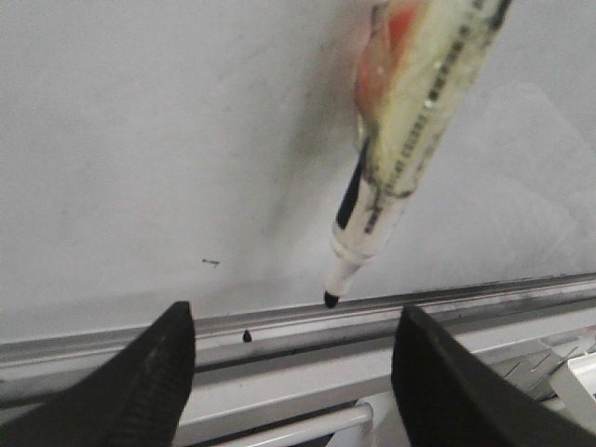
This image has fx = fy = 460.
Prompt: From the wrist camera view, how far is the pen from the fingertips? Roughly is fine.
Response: Roughly 3 inches

